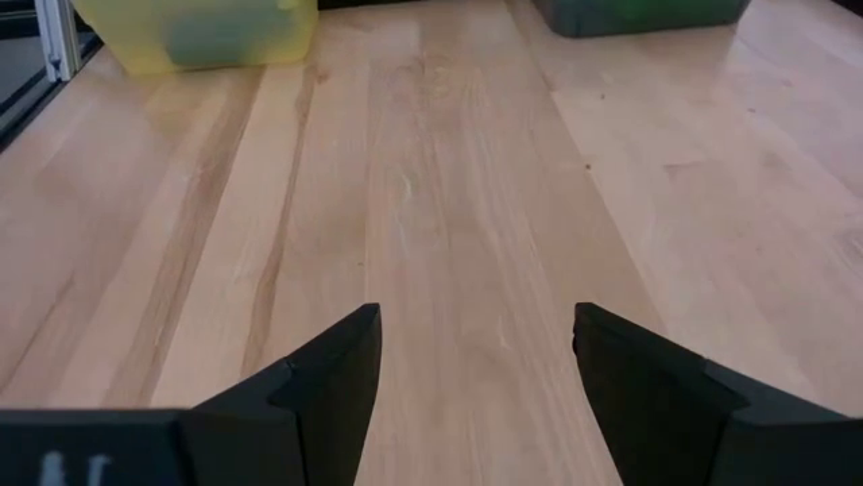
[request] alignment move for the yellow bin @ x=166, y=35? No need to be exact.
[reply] left 234 mm / up 94 mm
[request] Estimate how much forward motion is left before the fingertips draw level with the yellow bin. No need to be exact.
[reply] about 304 mm
